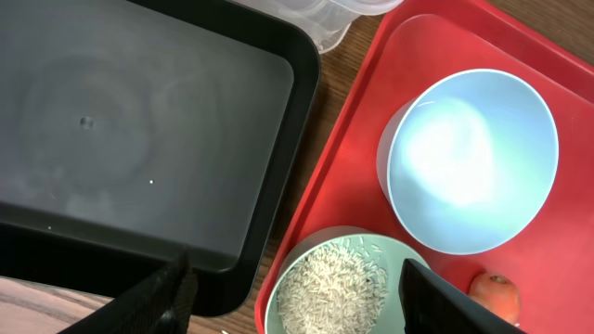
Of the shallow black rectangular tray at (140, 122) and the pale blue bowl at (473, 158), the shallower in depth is the shallow black rectangular tray.
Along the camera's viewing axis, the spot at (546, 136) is twenty centimetres out.
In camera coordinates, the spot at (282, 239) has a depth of twenty-two centimetres.
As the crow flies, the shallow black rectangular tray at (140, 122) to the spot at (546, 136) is twenty-seven centimetres.
